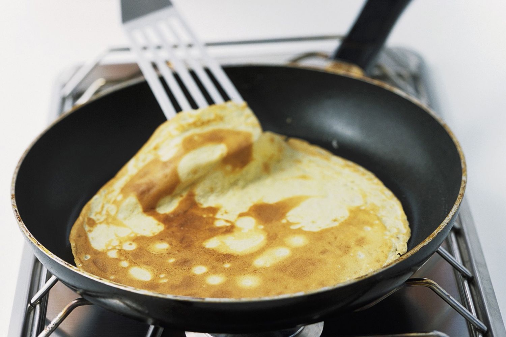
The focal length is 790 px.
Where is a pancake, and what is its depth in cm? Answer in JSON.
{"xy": [236, 213], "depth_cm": 53.7}
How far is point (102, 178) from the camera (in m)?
0.584
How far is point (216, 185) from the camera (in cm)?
56.1
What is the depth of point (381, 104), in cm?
61.3
